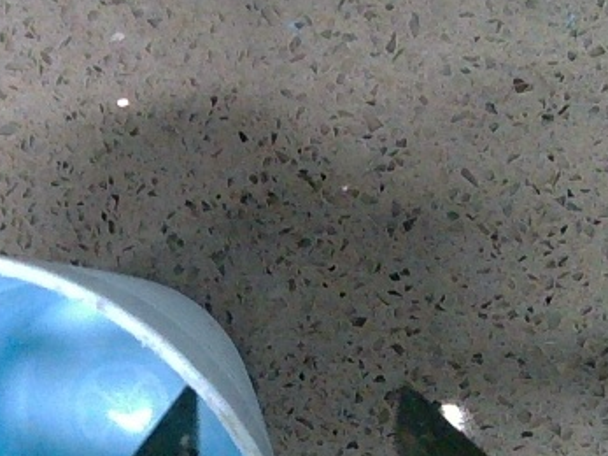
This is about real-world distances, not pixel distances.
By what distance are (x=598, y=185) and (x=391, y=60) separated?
4.9cm

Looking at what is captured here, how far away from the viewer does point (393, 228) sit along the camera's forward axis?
14.8cm

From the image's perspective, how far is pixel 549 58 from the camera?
0.487 ft

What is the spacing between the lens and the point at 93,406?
5.71 inches

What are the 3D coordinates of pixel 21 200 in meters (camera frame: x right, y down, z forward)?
(-0.061, -0.006, 0.145)

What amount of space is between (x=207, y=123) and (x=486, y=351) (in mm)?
75

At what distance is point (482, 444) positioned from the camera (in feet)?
0.49

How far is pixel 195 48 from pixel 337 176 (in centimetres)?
4.0

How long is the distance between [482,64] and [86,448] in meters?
0.12

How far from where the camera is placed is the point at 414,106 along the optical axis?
14.8 cm

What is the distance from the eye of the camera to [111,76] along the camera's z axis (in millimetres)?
145

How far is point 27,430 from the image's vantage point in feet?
0.47

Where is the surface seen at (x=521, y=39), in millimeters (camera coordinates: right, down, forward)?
(44, -38, 148)

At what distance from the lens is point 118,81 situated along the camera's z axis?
14.5 cm

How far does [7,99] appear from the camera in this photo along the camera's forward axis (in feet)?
0.47

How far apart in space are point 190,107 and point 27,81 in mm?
36

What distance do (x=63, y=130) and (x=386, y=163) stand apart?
0.07 m

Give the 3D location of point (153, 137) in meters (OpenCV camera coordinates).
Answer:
(-0.032, -0.019, 0.146)
